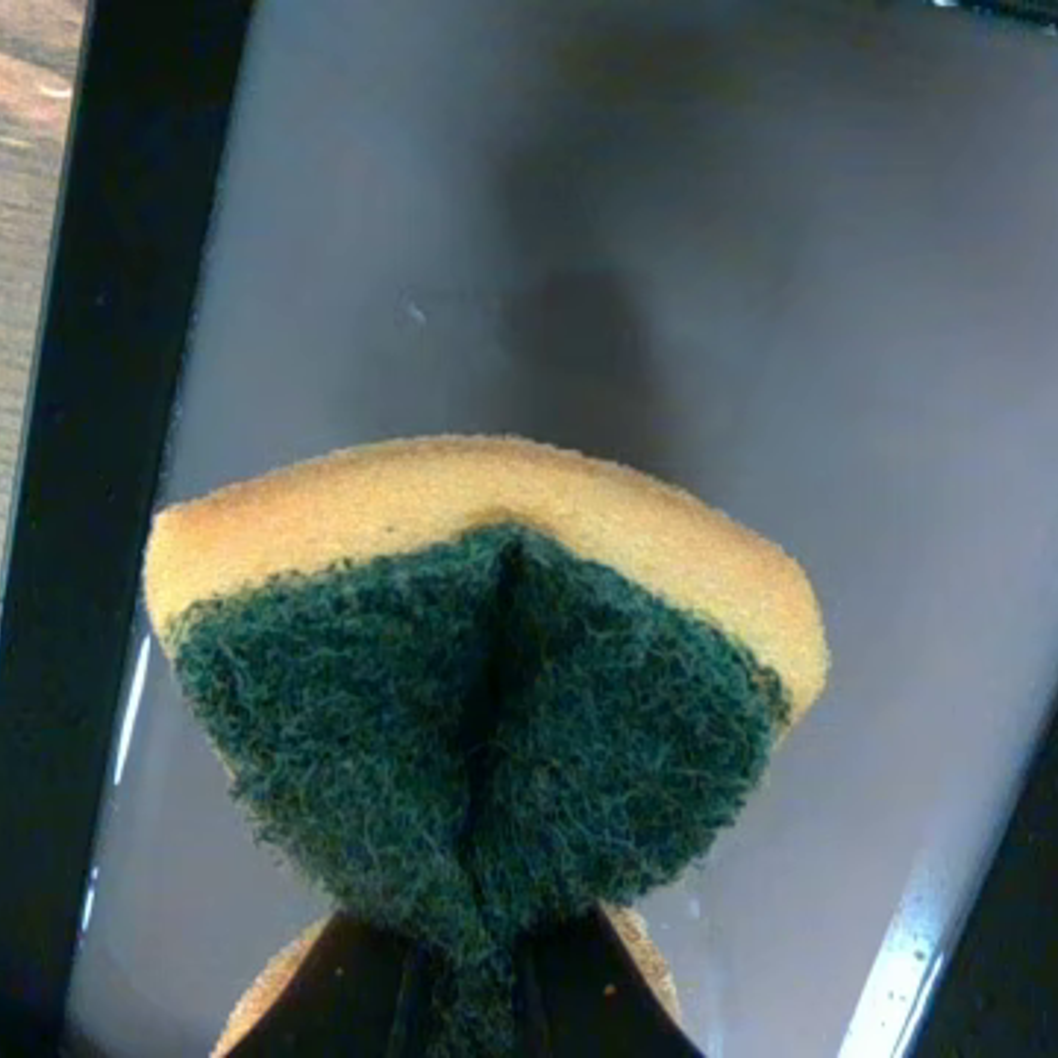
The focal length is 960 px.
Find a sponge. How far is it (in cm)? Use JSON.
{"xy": [495, 645], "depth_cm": 7.8}
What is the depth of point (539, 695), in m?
0.08
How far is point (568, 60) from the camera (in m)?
0.16
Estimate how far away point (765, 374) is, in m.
0.17
